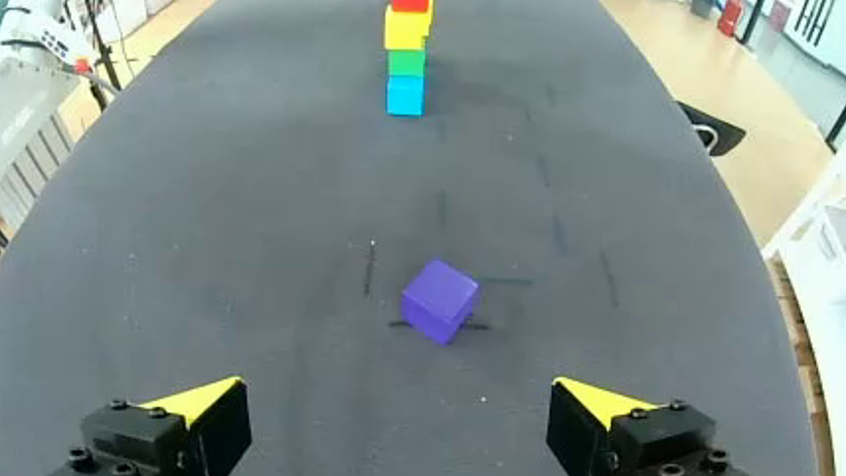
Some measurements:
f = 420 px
narrower than 20 mm, the small purple cube located at column 437, row 301?
1. No 2. Yes
Answer: 1.
Which is nearer to us in this shot, the small purple cube located at column 437, row 301 or the green cube located at column 408, row 64?
1. the small purple cube 2. the green cube
Answer: 1.
